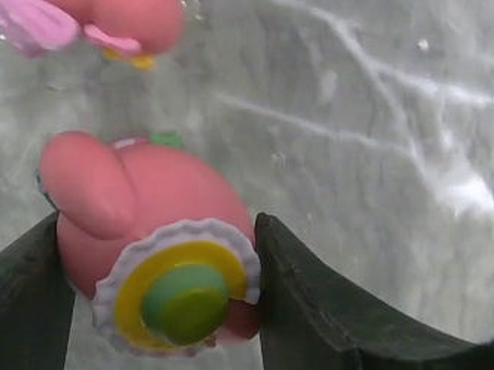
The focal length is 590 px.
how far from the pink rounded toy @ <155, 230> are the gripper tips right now The gap is 3.5 centimetres.
